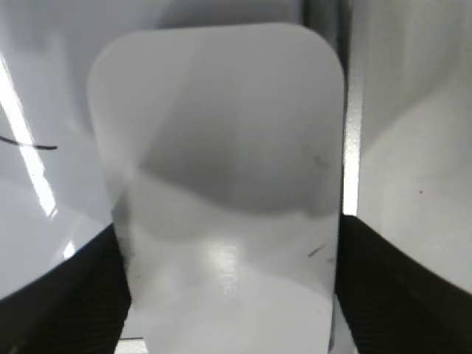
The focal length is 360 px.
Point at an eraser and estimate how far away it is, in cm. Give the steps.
Position in the image: (225, 185)
Edge pixels: (112, 188), (339, 188)
Size in pixels = 339 - 112 = 227 px
Physical size: about 6.0 cm
Depth = focal length * physical size / size in pixels = 360 * 6.0 / 227 = 9.5 cm
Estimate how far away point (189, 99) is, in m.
0.089
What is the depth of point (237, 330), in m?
0.117
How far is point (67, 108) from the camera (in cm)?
11.9
